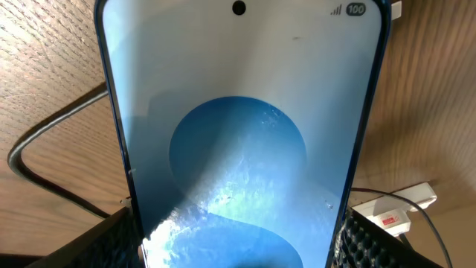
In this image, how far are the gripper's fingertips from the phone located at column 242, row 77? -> approx. 5.8 centimeters
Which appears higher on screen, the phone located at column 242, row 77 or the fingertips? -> the phone located at column 242, row 77
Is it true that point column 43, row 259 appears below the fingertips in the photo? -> yes
